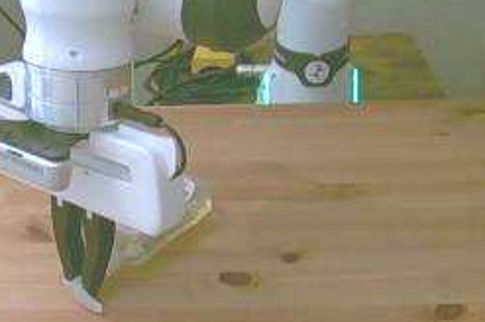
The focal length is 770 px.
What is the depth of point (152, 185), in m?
0.58
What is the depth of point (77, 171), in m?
0.63
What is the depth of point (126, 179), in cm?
59.7
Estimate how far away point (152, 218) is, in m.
0.59
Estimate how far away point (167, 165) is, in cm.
58.5
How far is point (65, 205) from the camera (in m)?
0.66
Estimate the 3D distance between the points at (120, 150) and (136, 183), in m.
0.03
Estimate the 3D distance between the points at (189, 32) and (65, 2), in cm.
10.9
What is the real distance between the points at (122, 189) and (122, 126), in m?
0.05
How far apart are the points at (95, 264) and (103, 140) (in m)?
0.13
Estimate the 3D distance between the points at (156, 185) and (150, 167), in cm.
1.4
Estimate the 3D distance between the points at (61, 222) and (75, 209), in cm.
1.7
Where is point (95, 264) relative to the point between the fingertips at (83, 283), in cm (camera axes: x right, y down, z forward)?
1.4, -2.1, -2.7
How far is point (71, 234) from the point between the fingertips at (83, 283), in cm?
5.2
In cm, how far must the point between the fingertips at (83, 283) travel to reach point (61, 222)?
6.6
